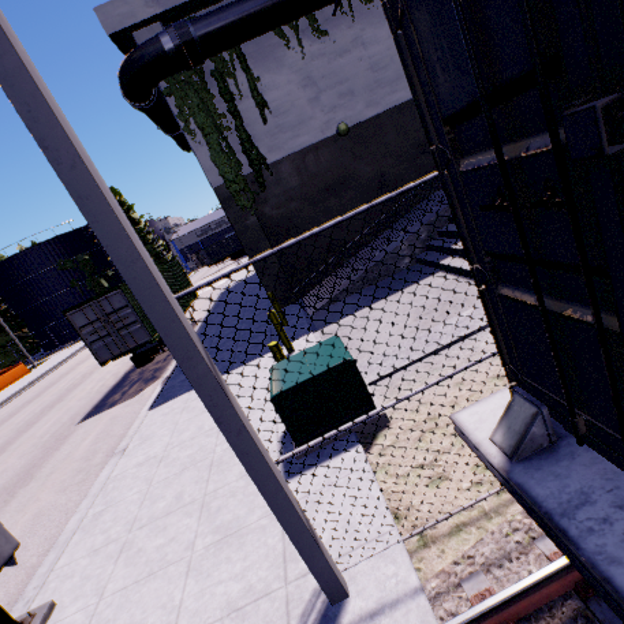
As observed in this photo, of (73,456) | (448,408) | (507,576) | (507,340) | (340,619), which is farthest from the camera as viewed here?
(73,456)

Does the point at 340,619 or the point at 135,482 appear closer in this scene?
the point at 340,619

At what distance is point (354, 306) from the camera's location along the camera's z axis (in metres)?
13.2

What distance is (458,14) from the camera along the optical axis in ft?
5.50

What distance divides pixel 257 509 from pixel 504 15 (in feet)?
18.5

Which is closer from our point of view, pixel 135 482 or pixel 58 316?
pixel 135 482

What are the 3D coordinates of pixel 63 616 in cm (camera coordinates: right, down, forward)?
(-308, 383, 544)

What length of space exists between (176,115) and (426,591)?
53.5 ft

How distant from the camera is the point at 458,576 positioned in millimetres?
3464

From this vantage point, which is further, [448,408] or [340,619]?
[448,408]

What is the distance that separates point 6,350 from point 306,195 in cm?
5939

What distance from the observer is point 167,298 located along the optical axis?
120 inches

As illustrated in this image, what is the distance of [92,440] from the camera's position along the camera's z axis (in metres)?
13.3

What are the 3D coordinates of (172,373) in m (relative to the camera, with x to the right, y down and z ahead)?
(-4.72, 2.23, 15.59)

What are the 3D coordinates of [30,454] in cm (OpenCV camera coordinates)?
(-922, 482, 1515)

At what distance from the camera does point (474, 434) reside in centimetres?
265

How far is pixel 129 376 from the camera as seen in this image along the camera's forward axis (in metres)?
20.4

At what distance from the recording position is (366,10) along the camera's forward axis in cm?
1643

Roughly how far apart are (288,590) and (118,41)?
17.1 meters

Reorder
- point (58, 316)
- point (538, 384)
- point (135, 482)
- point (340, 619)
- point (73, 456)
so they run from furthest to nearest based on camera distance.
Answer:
point (58, 316) → point (73, 456) → point (135, 482) → point (340, 619) → point (538, 384)

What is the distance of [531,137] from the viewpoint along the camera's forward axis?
1.67 metres

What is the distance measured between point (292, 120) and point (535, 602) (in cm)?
1679

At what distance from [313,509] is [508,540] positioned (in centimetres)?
233
